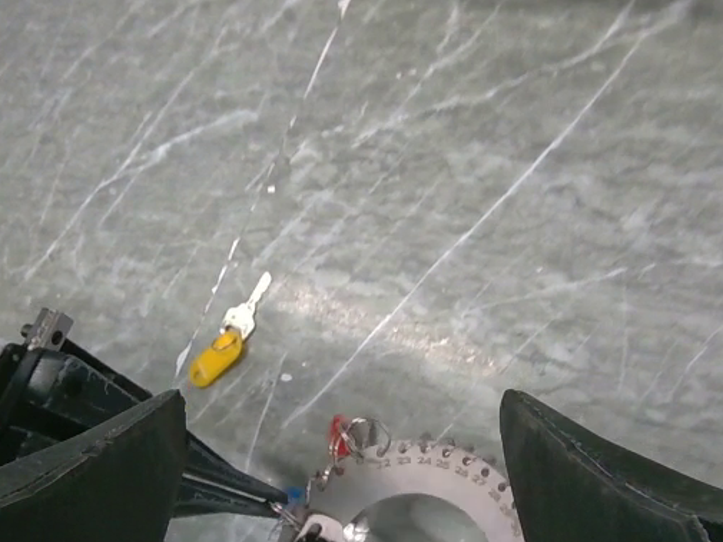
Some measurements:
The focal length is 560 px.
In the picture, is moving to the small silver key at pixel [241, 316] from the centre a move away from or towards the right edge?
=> Away from.
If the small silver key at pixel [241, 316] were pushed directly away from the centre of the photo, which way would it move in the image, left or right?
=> Left.
